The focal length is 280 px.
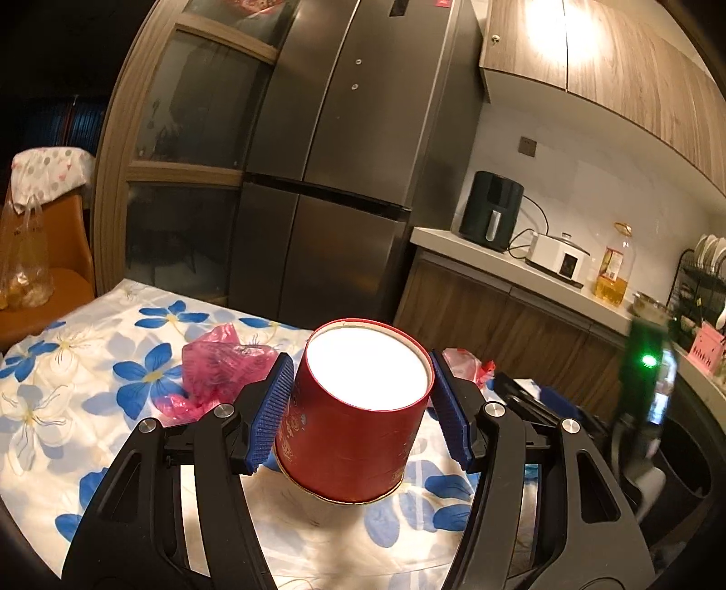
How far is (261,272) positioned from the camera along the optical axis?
99.7cm

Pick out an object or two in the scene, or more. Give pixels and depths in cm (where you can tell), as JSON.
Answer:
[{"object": "crumpled pink plastic bag", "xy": [218, 368], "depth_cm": 17.5}, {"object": "red round tub", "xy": [354, 435], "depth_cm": 8.2}, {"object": "orange chair", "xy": [54, 268]}, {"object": "flowered tablecloth", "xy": [91, 408]}, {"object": "dark fridge", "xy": [344, 150], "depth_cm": 74.0}]

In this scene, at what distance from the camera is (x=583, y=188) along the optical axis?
3.003ft

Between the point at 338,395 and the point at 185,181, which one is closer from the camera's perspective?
the point at 338,395

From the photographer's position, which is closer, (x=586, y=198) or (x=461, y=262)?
(x=461, y=262)

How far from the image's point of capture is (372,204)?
741 mm

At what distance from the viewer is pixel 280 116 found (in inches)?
33.12

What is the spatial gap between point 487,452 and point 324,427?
0.053 m

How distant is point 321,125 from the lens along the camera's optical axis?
761mm

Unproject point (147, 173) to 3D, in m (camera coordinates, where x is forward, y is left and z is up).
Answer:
(0.673, 0.725, 0.394)

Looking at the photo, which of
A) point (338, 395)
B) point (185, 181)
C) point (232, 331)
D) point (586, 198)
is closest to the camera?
point (338, 395)

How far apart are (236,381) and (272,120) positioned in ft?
3.315

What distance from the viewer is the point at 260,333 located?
34.8 cm

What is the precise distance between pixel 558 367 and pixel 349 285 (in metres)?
0.700

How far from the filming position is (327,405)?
3.18 inches

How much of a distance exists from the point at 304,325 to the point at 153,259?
65.6 cm

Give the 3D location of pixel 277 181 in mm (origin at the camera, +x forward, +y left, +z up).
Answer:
(901, 295, 381)

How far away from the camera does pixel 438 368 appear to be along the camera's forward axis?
9.8 cm
